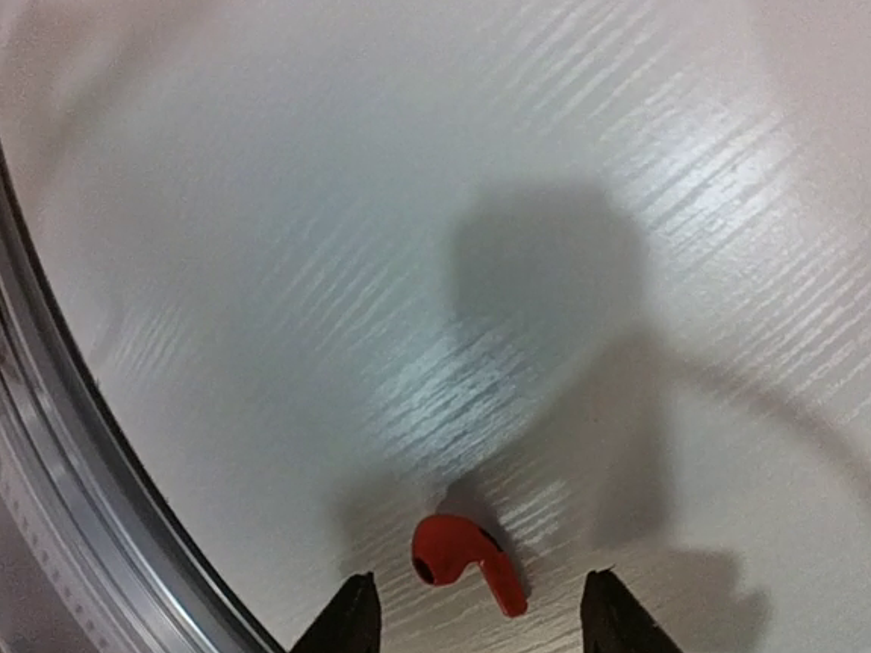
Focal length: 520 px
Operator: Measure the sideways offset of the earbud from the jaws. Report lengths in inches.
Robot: left: 0.3 inches
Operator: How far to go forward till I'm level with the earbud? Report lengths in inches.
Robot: 0.5 inches
